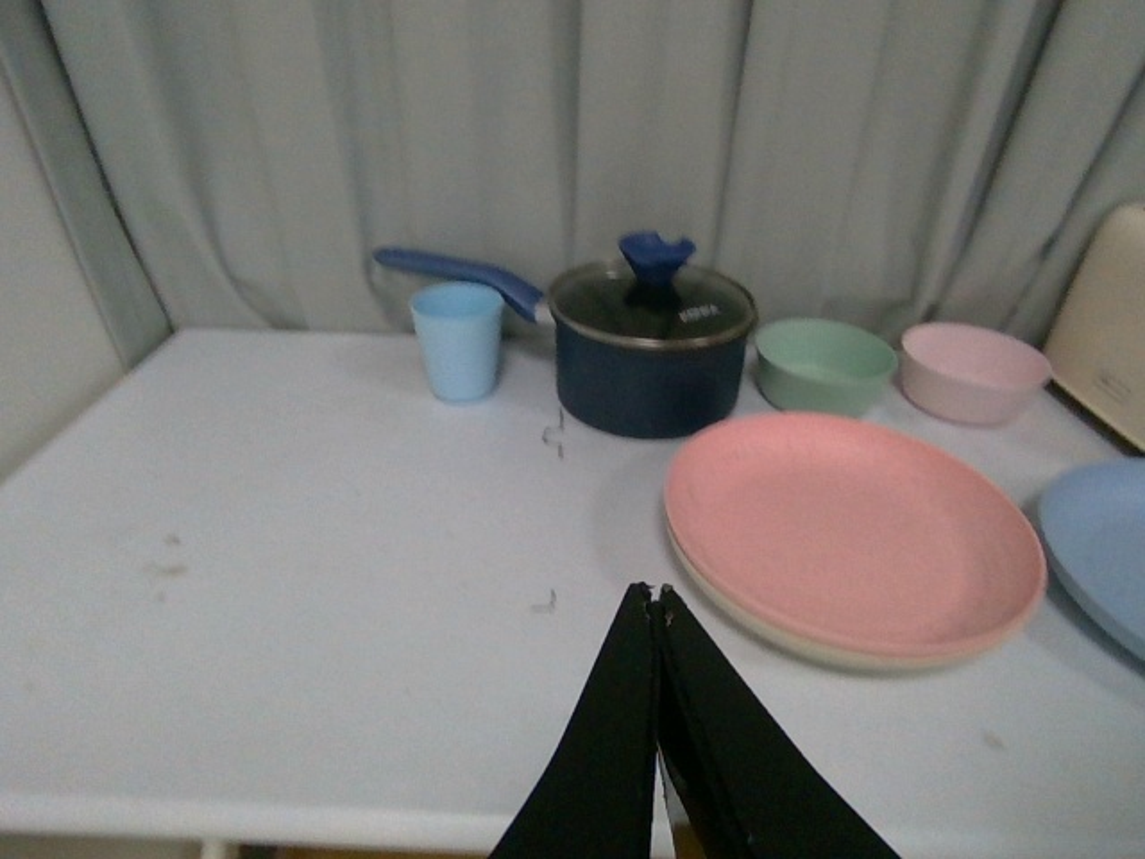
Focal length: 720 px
Q: I'd like the real length of the light blue cup, please. Answer in cm. Tell me briefly.
A: Probably 10.2cm.
Q: Compute the depth of the blue plate at [1092, 510] in camera coordinates. Answer in cm. Tell me briefly.
A: Its depth is about 49.1cm.
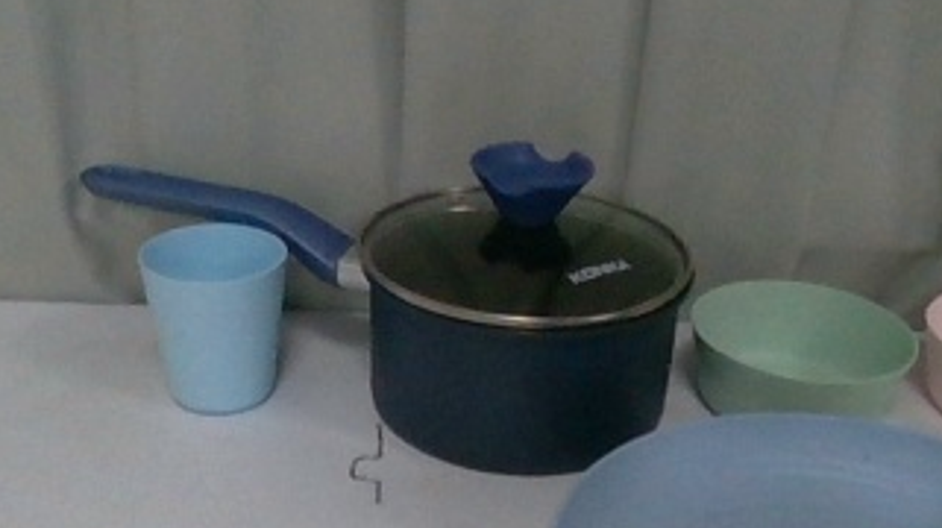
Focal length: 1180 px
Q: Compute the depth of the green bowl in camera coordinates. Answer in cm. Tell me briefly.
A: Its depth is about 67.7cm.
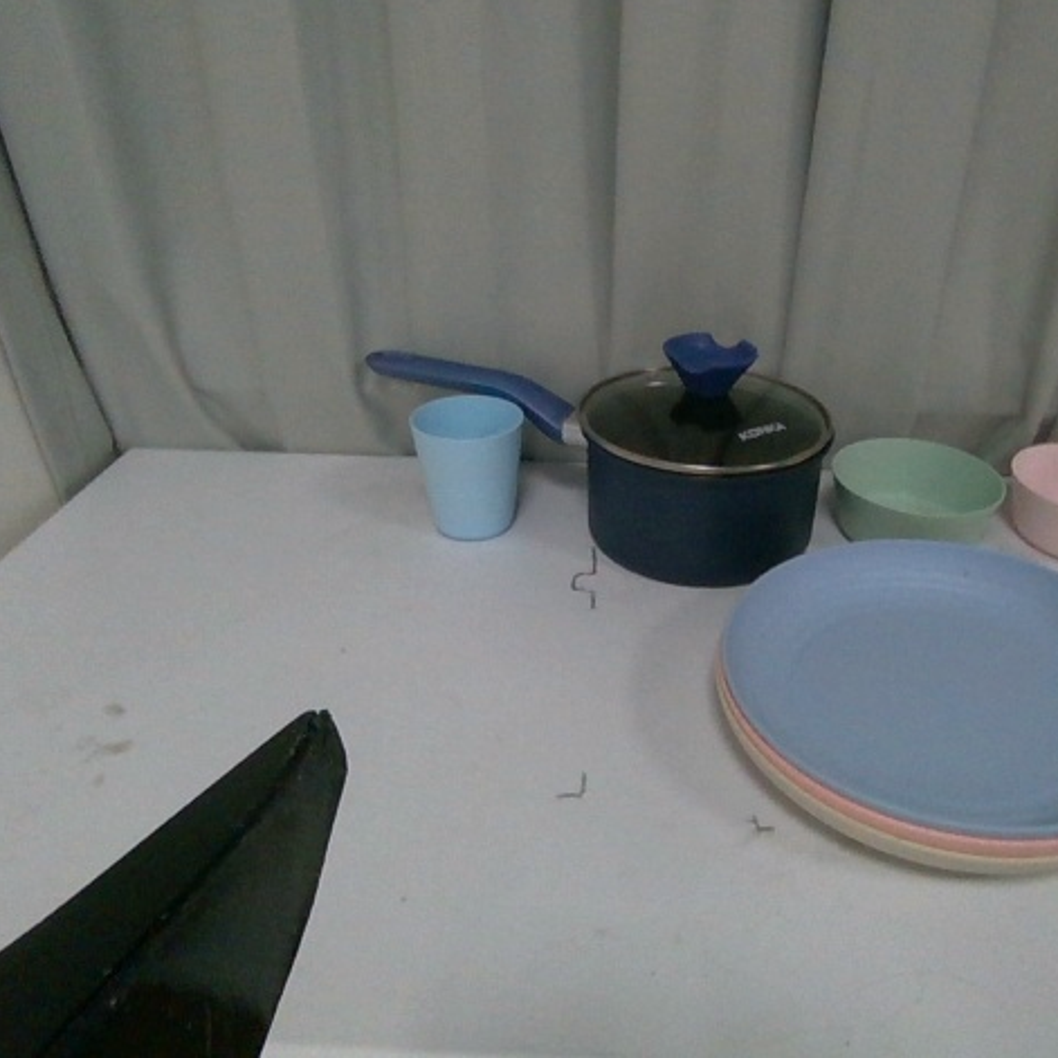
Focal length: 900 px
Q: Compute the depth of the light blue cup in camera coordinates. Answer in cm. Tell me briefly.
A: Its depth is about 63.6cm.
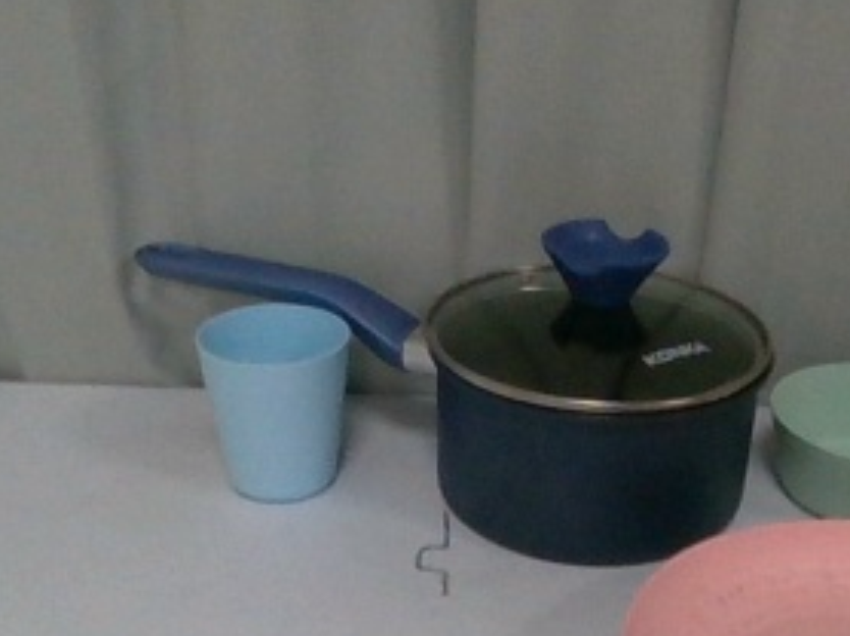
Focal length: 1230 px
Q: Compute the depth of the light blue cup in camera coordinates. Answer in cm. Tell me briefly.
A: Its depth is about 63.6cm.
